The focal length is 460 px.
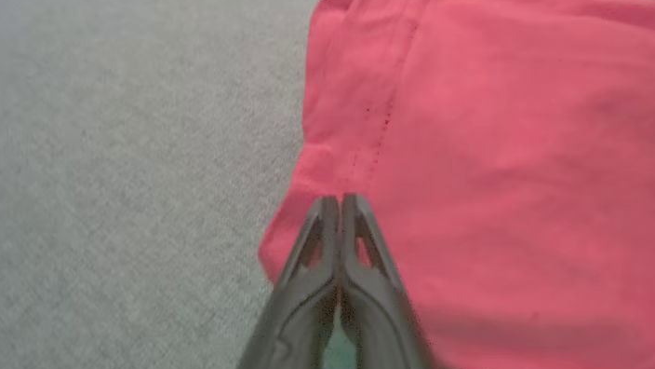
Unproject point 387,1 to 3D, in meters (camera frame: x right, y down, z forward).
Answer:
(0.020, -0.060, 0.149)

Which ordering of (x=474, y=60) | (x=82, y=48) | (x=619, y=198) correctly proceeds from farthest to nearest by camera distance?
(x=82, y=48) > (x=474, y=60) > (x=619, y=198)

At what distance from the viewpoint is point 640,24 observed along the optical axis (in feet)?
0.45

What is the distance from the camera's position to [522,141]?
12.1 centimetres

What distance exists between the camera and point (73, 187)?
0.571ft

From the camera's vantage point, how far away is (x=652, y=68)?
12.2cm

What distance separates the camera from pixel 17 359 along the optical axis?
0.445 feet

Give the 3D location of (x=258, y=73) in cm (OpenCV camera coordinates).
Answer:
(-3.3, -5.4, 22.0)

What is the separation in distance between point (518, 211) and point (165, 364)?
0.336 ft

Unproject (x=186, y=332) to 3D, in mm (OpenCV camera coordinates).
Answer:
(-40, 42, 131)

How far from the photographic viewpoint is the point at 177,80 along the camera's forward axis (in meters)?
0.22

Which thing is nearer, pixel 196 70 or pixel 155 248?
pixel 155 248

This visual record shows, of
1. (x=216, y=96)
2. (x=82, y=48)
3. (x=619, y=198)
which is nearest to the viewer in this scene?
(x=619, y=198)

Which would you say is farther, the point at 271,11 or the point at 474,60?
the point at 271,11

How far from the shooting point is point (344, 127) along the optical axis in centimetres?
13.5

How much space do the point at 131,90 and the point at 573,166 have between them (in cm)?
18.6

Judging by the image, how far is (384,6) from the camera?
0.15 meters

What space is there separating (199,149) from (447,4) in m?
0.11

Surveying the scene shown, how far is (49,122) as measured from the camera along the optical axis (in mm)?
200

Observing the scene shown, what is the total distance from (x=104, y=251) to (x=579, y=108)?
152 mm

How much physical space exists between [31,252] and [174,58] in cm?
11.7

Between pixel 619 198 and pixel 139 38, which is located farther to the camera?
pixel 139 38

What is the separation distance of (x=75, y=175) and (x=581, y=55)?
0.18 meters
